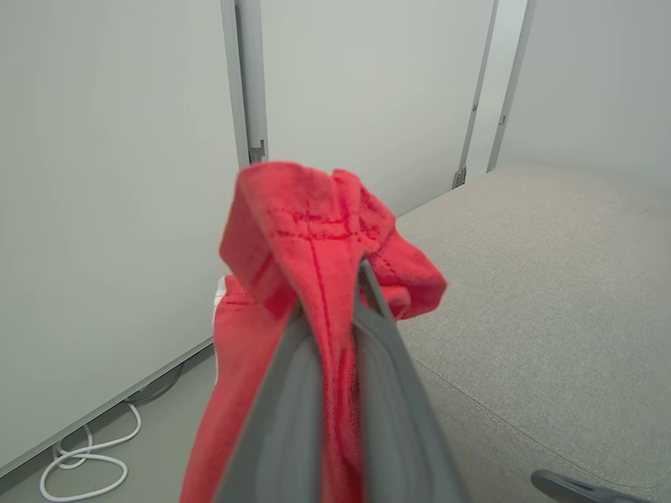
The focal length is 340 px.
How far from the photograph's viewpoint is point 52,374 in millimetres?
567

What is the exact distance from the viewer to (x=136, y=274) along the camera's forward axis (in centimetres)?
61.7

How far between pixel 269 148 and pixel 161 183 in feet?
0.765

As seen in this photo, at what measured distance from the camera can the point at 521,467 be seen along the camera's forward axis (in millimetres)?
342

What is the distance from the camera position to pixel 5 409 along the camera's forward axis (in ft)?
1.738

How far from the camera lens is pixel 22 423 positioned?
55.6 centimetres

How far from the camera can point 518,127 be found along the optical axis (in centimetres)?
126.3

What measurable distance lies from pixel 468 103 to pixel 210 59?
109.2 cm

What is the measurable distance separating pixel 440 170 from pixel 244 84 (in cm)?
94.0

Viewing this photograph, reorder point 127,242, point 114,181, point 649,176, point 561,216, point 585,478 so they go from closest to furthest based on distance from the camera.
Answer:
1. point 585,478
2. point 114,181
3. point 127,242
4. point 561,216
5. point 649,176

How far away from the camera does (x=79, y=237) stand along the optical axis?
20.74 inches

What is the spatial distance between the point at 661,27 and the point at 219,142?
125.9cm

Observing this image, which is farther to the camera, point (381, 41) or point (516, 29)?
point (516, 29)

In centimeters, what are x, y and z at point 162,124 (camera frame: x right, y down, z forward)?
(-28.1, -20.8, 55.5)

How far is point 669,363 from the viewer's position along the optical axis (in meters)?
0.402

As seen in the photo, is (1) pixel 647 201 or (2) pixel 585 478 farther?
(1) pixel 647 201

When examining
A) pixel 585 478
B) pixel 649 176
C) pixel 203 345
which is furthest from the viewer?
pixel 649 176

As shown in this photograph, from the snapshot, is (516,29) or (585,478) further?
(516,29)

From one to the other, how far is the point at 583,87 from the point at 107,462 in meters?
1.625

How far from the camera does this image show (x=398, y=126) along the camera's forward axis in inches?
40.86

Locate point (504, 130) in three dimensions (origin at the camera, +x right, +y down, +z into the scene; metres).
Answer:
(0.673, -0.481, 1.302)

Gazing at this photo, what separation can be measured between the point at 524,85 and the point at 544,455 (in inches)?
50.23

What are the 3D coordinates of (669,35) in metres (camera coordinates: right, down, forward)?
(0.959, -0.621, 0.868)
